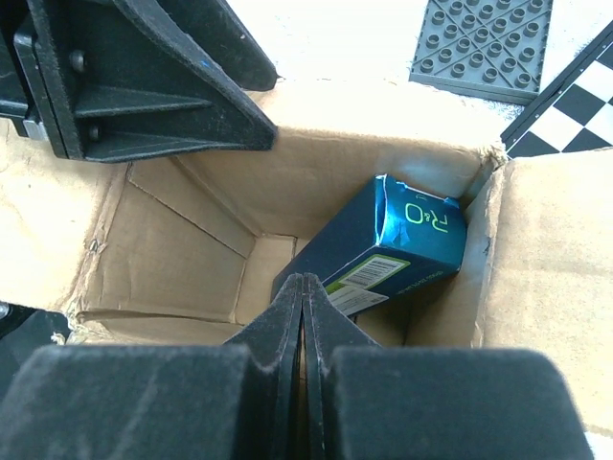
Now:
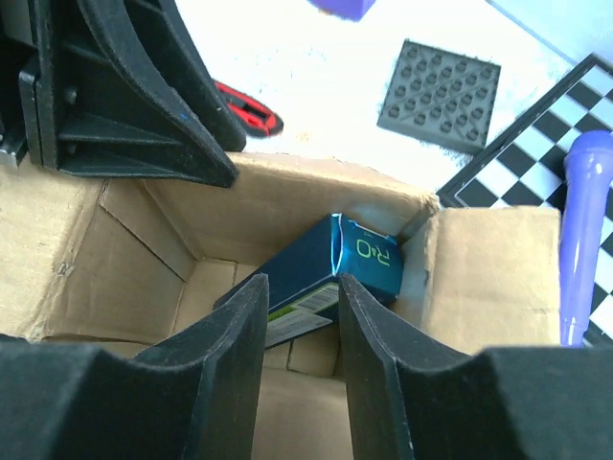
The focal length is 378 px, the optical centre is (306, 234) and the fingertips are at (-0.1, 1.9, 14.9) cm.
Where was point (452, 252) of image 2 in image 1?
[520, 213]
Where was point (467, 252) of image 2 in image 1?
[541, 211]
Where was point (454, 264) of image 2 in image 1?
[522, 228]
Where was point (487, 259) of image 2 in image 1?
[568, 218]
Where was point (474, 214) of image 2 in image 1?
[550, 162]
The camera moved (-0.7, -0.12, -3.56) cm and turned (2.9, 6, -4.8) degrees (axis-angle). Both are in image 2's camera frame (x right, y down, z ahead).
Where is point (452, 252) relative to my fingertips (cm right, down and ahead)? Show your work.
Match in image 1: (520, 213)
Lens distortion: small
With the camera's turn undone = (520, 213) rotated by (-2.9, -6, 4.8) degrees = (471, 248)
Shift in x = 471 - 452 = 19 px
Pixels from centre = 471 - 306 = 165 px
Depth = (focal length × move right - pixels from centre × move ahead) / shift = (378 × (-0.7) - 165 × (-3.56)) / 19 = (-264.6 - (-587.4)) / 19 = 322.8 / 19 = 17.0 cm
Right of the camera = (x - centre x) × depth / focal length = (452 - 306) × 17.0 / 378 = 6.6 cm
Down from the camera = (y - centre y) × depth / focal length = (252 - 234) × 17.0 / 378 = 0.8 cm
From the fingertips = (right, down, depth) - fingertips = (6.6, 0.8, 17.0) - (-0.1, 1.9, 14.9) = (6.7, -1.1, 2.1) cm
Between the fingers? no
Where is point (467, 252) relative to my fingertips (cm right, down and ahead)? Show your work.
Match in image 1: (541, 211)
Lens distortion: small
With the camera's turn undone = (541, 211) rotated by (-2.9, -6, 4.8) degrees = (489, 248)
Shift in x = 489 - 467 = 22 px
Pixels from centre = 489 - 306 = 183 px
Depth = (focal length × move right - pixels from centre × move ahead) / shift = (378 × (-0.7) - 183 × (-3.56)) / 22 = (-264.6 - (-651.48)) / 22 = 386.88 / 22 = 17.6 cm
Right of the camera = (x - centre x) × depth / focal length = (467 - 306) × 17.6 / 378 = 7.5 cm
Down from the camera = (y - centre y) × depth / focal length = (252 - 234) × 17.6 / 378 = 0.8 cm
From the fingertips = (right, down, depth) - fingertips = (7.5, 0.8, 17.6) - (-0.1, 1.9, 14.9) = (7.6, -1.1, 2.7) cm
Between the fingers? no
